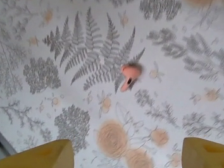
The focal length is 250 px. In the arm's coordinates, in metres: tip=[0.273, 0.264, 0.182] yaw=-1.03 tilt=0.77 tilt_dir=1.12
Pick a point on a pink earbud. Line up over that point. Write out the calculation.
Pink earbud: pixel (129, 73)
Going straight down, the gripper lands at: (206, 118)
Offset right in the picture ≈ -0.076 m
Offset up in the picture ≈ 0.047 m
Picture right, in the arm's axes = (cos(yaw), sin(yaw)) = (cos(-1.03), sin(-1.03)) = (0.515, -0.857)
Picture up, in the arm's axes = (-sin(yaw), cos(yaw)) = (0.857, 0.515)
Move = offset right × picture right + offset up × picture up = -0.076 × (0.515, -0.857) + 0.047 × (0.857, 0.515) = (0.001, 0.089) m
Goal = tip + move = (0.273, 0.264) + (0.001, 0.089) = (0.274, 0.353) m
Distance to move = √(0.001² + 0.089²) = 0.089 m
Lined up before moving (within 0.02 m)? 0.089 ≥ 0.02, so no
